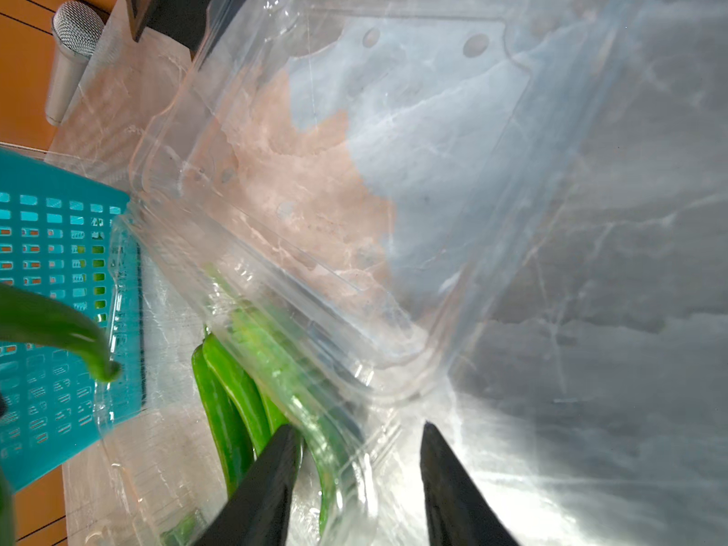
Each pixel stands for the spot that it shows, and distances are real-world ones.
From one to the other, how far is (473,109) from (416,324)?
0.07 meters

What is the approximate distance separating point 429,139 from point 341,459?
0.425 feet

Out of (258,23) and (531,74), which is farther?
(258,23)

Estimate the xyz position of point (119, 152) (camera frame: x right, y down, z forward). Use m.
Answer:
(-0.254, -0.117, 0.309)

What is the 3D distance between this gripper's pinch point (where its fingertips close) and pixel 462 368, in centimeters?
4.4

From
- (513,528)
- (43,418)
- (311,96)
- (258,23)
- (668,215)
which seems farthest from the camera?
(43,418)

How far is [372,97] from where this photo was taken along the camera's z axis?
0.426 feet

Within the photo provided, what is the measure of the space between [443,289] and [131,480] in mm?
398

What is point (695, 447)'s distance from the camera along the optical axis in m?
0.08

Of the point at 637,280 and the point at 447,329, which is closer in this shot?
the point at 637,280

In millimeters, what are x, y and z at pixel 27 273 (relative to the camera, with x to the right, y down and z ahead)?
(-240, 0, 212)

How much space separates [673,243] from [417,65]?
0.317 feet

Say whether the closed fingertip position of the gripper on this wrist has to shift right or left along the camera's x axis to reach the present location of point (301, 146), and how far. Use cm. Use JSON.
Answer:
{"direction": "left", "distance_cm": 3.0}

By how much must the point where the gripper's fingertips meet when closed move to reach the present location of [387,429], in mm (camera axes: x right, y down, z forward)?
(12, 13, 34)

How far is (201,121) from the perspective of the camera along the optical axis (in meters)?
0.21

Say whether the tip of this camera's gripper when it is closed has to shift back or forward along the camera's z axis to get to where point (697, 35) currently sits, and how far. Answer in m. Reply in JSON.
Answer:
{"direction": "back", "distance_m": 0.021}

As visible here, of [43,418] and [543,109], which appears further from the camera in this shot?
[43,418]

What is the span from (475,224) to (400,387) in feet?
0.22

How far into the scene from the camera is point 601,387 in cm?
9.0

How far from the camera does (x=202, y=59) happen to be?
20.9 centimetres

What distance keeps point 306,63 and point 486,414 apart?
16.6cm

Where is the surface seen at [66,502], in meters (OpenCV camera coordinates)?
(-0.510, 0.365, 0.516)

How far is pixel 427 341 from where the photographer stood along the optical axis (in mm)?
120

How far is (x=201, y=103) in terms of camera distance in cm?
21.1

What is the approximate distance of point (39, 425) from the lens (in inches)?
8.58

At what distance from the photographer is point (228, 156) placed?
194mm

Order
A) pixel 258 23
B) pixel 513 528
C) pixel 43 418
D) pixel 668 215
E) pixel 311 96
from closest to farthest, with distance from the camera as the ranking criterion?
pixel 668 215, pixel 513 528, pixel 311 96, pixel 258 23, pixel 43 418
